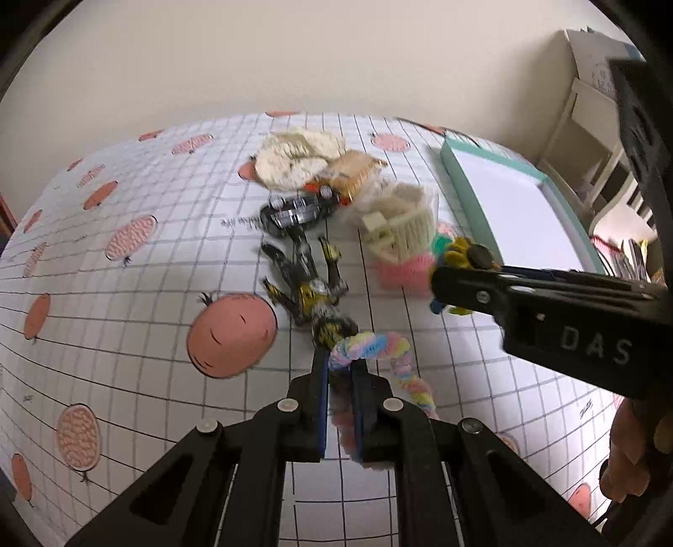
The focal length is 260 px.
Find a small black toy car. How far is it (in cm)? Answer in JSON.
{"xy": [284, 213], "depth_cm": 19.6}
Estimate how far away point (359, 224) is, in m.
0.23
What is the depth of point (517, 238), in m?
0.25
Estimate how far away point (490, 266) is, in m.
0.14
